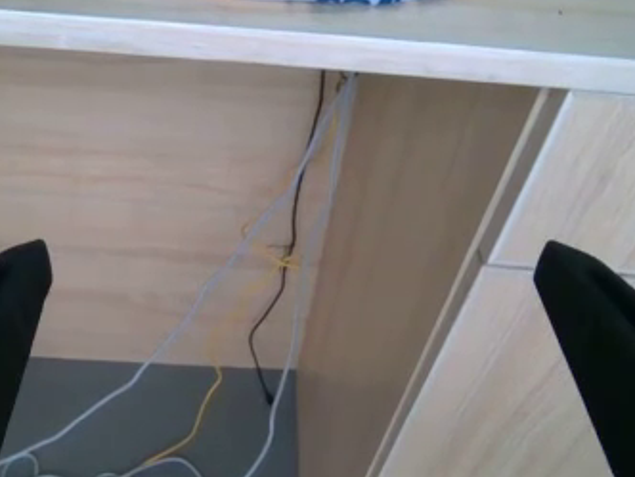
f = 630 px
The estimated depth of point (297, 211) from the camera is 103.3 cm.
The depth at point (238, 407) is 124.1 cm.
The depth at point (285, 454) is 119.0 cm.
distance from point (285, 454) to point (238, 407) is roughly 13.4 cm
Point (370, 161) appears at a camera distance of 78.4 cm.
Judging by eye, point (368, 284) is 75.1 cm from the camera.
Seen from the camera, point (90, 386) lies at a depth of 123.7 cm.
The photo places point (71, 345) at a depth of 125.2 cm.
